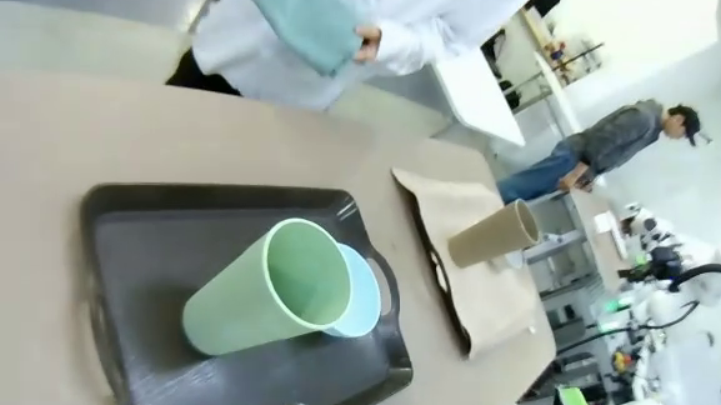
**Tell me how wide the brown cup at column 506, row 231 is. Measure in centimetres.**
It's about 7.3 cm across.

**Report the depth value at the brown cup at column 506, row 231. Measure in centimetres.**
Approximately 77.8 cm.

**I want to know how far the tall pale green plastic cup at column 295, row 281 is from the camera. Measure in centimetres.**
The camera is 39.5 cm from the tall pale green plastic cup at column 295, row 281.

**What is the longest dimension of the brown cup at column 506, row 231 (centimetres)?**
close to 17.4 cm

